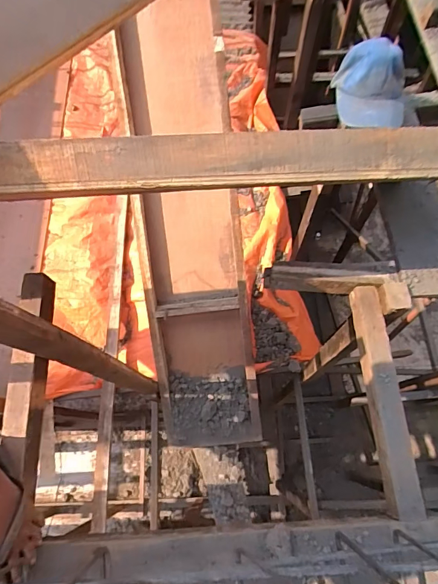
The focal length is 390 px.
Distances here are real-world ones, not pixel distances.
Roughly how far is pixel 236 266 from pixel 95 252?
935mm

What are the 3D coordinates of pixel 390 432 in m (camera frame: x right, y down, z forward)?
(0.331, 0.270, 0.741)

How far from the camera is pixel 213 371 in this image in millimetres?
1624

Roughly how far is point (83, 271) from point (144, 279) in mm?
608

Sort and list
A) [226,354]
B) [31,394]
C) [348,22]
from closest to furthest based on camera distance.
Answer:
[31,394] → [226,354] → [348,22]

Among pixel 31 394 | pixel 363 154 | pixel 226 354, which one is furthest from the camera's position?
pixel 226 354

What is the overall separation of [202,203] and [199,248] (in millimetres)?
189

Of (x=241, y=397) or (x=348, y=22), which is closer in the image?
(x=241, y=397)

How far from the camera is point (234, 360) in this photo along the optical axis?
160.0cm

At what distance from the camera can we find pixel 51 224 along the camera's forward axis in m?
2.107

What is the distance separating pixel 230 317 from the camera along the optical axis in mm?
1530

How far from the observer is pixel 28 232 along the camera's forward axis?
2.069 metres

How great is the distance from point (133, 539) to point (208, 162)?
0.640 metres

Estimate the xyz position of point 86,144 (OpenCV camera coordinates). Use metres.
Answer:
(-0.179, -0.200, 0.527)

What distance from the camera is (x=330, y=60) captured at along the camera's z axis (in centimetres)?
237.9

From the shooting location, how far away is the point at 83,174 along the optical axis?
535mm

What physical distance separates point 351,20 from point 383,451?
8.030 ft

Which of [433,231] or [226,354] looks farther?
[226,354]

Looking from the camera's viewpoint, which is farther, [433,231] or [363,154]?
[433,231]

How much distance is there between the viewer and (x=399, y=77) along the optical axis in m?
0.860

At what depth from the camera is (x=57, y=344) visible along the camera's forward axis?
790 mm

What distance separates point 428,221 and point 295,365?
106.7 cm

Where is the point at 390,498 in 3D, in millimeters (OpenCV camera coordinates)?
(319, 384, 715)
